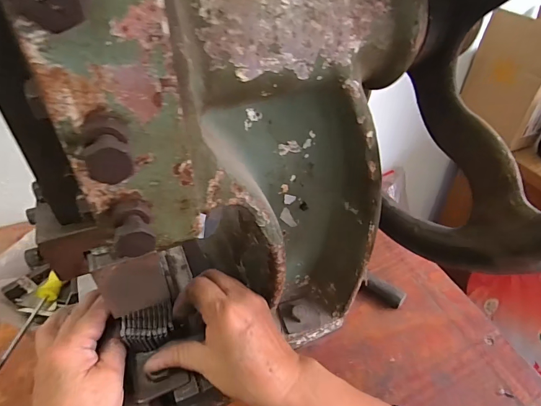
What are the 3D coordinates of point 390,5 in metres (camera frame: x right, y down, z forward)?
(0.077, -0.125, 0.236)

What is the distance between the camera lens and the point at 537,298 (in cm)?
69.4

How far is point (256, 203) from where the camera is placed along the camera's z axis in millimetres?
253

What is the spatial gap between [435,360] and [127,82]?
413mm

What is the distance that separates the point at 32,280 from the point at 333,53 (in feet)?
1.47

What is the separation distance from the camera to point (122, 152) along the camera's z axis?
145 mm

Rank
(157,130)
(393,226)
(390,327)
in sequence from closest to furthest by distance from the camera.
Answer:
1. (157,130)
2. (393,226)
3. (390,327)

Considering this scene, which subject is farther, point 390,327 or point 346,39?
point 390,327

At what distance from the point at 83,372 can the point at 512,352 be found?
1.437 ft

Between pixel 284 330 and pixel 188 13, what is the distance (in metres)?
0.32

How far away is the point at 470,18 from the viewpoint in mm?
256

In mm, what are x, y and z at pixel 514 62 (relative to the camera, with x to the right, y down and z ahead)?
(449, -255, 664)

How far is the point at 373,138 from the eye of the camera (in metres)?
0.29

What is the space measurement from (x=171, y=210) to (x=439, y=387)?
0.35 meters

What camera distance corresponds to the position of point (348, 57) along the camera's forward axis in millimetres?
241

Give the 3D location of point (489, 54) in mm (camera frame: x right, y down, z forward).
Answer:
(426, -285, 704)

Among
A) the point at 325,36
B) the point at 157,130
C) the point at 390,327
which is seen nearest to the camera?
the point at 157,130

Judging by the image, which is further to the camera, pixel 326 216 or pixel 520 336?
pixel 520 336

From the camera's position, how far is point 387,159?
2.801ft

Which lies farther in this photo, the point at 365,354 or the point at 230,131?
the point at 365,354

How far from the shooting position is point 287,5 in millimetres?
214

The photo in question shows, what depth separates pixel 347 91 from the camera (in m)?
0.26

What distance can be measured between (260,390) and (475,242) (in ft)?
0.65
